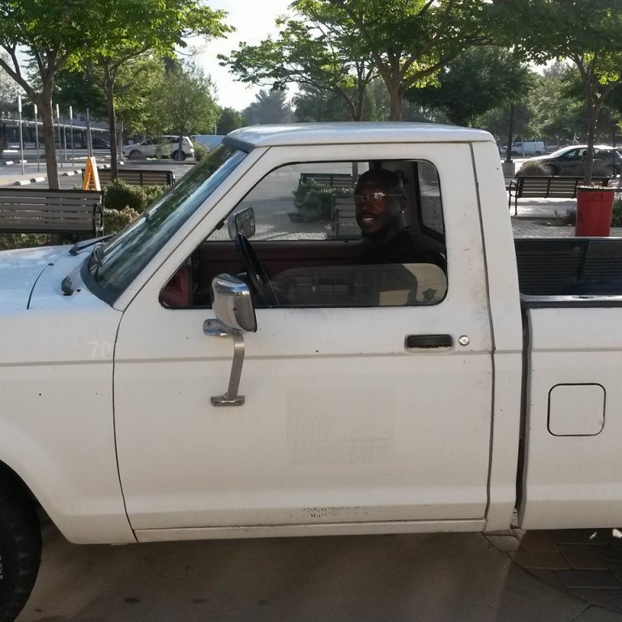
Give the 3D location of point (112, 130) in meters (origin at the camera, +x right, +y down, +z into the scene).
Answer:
(-5.24, -4.77, 21.78)

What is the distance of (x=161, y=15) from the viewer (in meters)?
12.9

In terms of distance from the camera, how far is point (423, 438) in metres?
3.01

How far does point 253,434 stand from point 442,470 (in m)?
0.71

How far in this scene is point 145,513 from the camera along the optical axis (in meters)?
3.03

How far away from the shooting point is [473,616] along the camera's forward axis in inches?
135

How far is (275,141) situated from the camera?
2.99 metres

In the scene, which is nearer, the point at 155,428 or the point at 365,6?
the point at 155,428

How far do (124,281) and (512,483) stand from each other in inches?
64.0

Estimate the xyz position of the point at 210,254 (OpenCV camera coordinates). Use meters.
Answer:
(-0.48, -0.27, 3.98)

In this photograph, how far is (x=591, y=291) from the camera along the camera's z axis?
14.4 feet

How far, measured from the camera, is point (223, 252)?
406 cm

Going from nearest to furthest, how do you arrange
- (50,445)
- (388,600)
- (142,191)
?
(50,445) → (388,600) → (142,191)

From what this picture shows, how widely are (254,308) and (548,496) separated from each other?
4.32ft

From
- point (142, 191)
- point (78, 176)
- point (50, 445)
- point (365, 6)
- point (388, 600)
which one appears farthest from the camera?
point (78, 176)

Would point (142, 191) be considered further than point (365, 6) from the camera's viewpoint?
Yes

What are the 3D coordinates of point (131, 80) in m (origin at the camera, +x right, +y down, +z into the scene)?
(-6.76, -8.69, 31.05)

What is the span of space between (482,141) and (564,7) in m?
11.2

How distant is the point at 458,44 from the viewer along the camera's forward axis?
1442cm

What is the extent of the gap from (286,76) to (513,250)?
1847cm

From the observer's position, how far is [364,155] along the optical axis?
3.02 meters

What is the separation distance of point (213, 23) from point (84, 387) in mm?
14182

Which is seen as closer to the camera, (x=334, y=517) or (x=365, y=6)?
(x=334, y=517)
